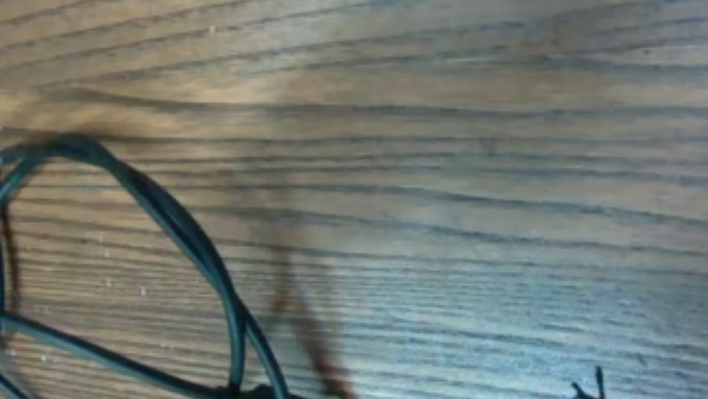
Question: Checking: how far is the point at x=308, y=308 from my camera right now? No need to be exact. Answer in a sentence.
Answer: It's about 21 centimetres away.

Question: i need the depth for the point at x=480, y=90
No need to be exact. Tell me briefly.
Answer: Approximately 18 centimetres.

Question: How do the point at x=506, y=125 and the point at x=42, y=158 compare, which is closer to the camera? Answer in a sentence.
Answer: It's the point at x=506, y=125.

